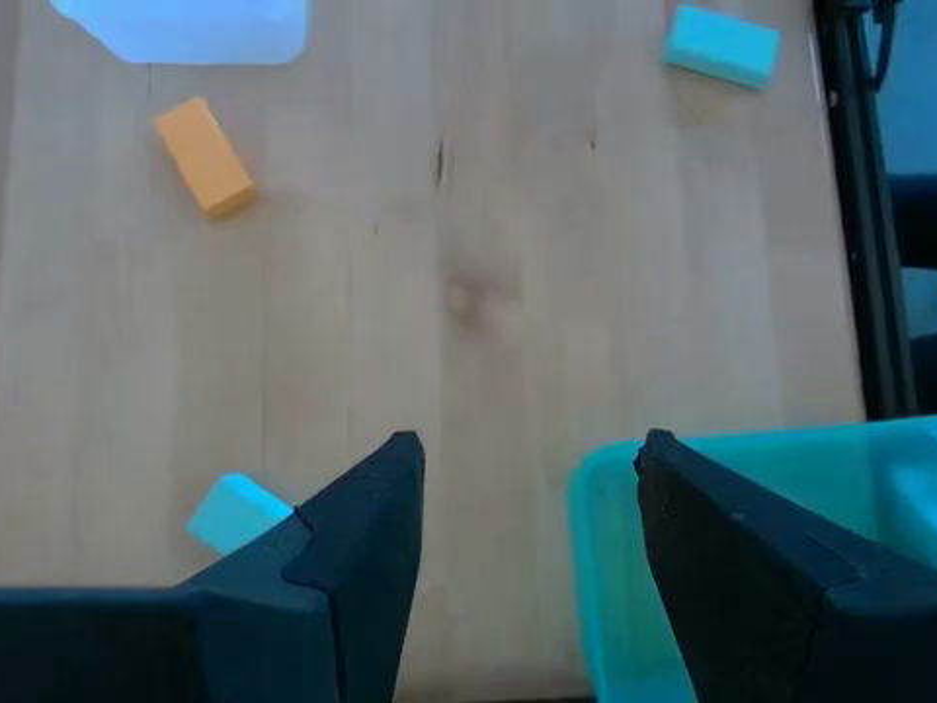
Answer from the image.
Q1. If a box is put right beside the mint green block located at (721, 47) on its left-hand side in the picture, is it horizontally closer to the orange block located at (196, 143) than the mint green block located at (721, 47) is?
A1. Yes.

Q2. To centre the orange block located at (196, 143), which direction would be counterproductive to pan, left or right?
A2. Right.

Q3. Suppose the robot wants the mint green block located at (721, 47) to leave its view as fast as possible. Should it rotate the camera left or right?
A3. Left.

